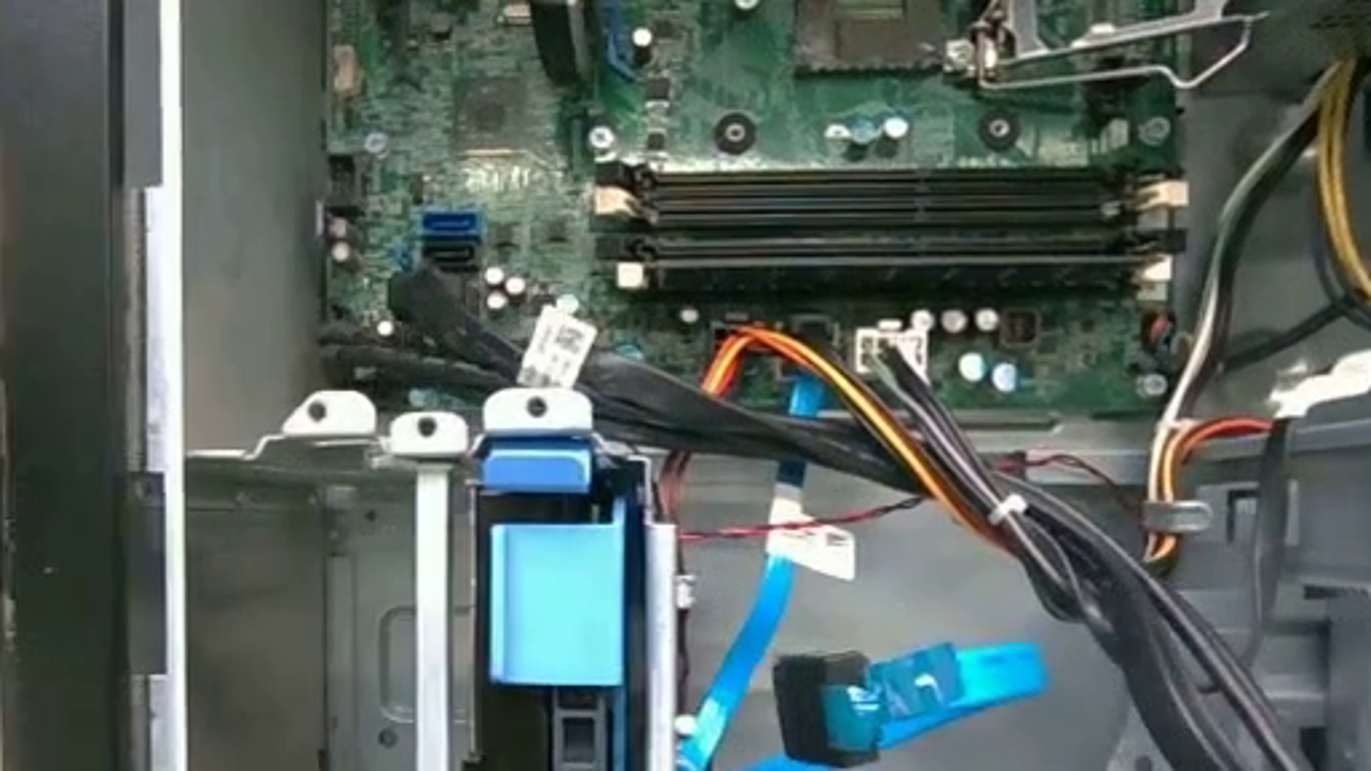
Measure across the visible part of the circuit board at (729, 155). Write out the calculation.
Real size ~ 23.8 cm
Opposite edges: (338, 155), (1176, 155)
Apparent size = 1176 - 338 = 838 px
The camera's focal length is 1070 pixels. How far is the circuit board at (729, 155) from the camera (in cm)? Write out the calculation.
Distance from the camera = focal length * real size / apparent size = 1070 * 23.8 / 838 = 30.4 cm
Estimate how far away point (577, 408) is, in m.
0.169
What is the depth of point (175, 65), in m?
0.164
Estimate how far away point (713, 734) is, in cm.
25.5
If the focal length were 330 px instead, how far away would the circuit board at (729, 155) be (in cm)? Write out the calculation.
Distance from the camera = focal length * real size / apparent size = 330 * 23.8 / 838 = 9.4 cm
